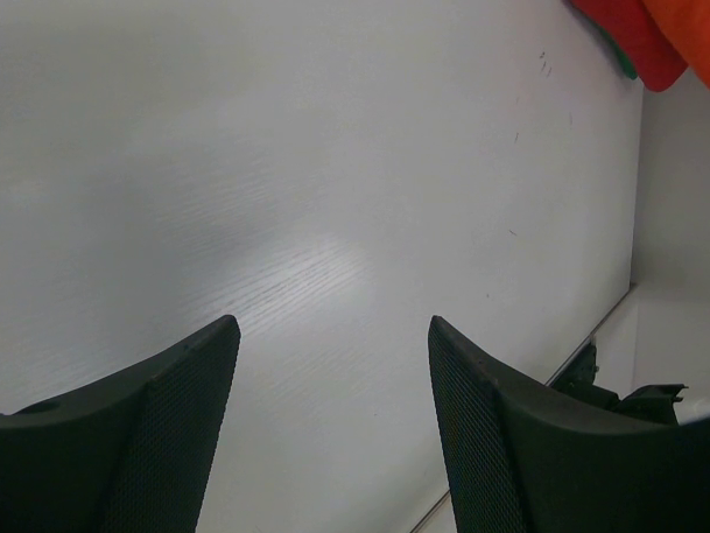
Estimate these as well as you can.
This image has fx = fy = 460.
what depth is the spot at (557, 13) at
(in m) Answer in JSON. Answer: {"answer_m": 0.466}
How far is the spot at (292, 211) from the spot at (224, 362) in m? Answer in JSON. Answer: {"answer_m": 0.168}
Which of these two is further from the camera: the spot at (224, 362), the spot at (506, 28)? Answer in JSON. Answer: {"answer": "spot at (506, 28)"}
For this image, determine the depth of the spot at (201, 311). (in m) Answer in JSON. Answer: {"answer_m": 0.259}
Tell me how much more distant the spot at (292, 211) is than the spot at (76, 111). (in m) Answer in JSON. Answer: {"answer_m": 0.088}
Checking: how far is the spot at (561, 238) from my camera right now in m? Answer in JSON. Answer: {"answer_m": 0.566}
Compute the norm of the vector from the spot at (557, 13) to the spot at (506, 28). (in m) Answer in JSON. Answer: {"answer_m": 0.100}
